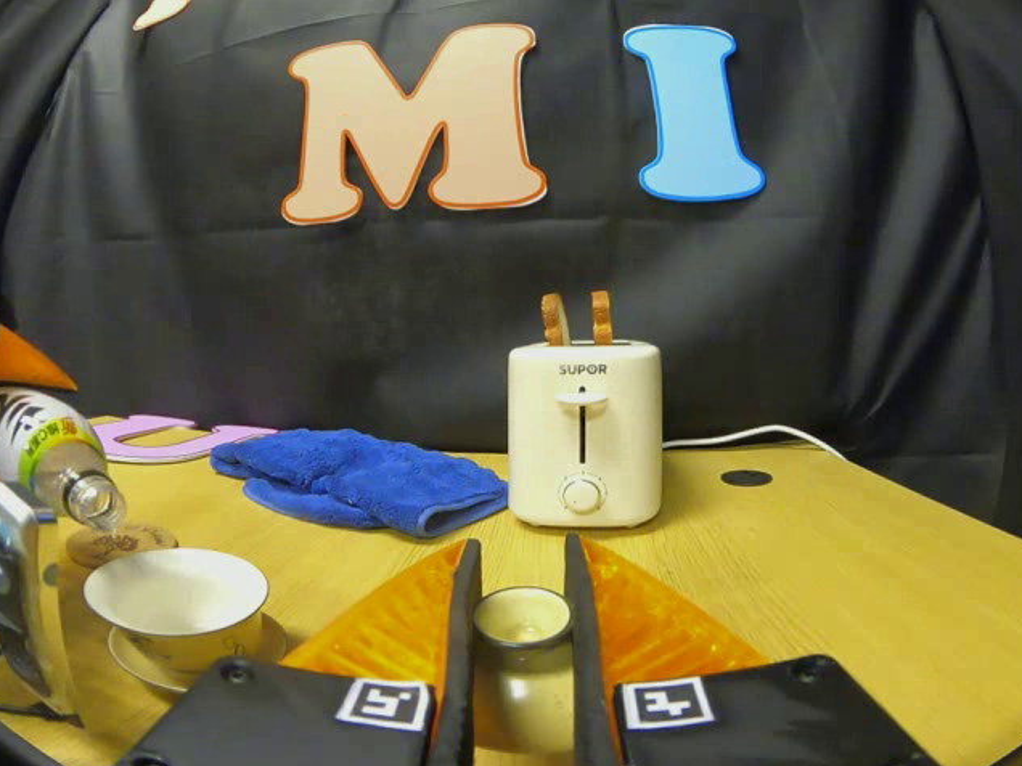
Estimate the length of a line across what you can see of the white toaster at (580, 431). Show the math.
Real size ≈ 12.3 cm
Endpoints: (508, 431), (661, 431)
Size in pixels = 661 - 508 = 153 px
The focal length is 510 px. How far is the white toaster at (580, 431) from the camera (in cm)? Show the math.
Depth = focal length · real size / size in pixels = 510 · 12.3 / 153 = 41.0 cm
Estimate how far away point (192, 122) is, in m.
0.680
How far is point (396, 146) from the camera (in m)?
0.654
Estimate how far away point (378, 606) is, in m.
0.099
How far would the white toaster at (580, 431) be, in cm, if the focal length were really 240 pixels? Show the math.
Depth = focal length · real size / size in pixels = 240 · 12.3 / 153 = 19.3 cm
